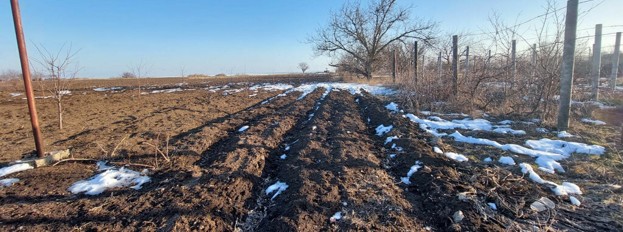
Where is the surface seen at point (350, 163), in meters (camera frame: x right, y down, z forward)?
(0.56, 0.68, 3.62)

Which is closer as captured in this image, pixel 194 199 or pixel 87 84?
pixel 194 199

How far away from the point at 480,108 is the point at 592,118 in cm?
225

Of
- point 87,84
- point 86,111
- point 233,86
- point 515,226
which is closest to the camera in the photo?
point 515,226

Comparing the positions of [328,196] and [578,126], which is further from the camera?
[578,126]

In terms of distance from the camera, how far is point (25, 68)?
3.89m

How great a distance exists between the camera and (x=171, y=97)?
13.2 m

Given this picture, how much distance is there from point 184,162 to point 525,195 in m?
4.52

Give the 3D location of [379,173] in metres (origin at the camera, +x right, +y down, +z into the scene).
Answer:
(0.91, 0.77, 3.36)

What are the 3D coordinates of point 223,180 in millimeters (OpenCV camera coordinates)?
(-1121, 822, 3225)

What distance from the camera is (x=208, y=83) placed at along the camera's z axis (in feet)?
80.3

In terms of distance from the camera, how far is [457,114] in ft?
23.2

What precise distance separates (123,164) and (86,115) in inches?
227

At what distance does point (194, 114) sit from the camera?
7.88 meters

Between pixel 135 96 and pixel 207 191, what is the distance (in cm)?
1365

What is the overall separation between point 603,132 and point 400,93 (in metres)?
5.71

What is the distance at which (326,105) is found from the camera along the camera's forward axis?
9320 mm

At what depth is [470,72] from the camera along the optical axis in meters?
7.75

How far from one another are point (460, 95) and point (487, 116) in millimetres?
1510

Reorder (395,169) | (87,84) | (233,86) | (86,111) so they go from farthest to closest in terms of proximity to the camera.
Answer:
1. (87,84)
2. (233,86)
3. (86,111)
4. (395,169)

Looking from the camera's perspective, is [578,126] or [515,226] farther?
[578,126]

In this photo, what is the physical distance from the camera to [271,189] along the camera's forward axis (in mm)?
3139

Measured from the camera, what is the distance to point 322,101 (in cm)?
1066
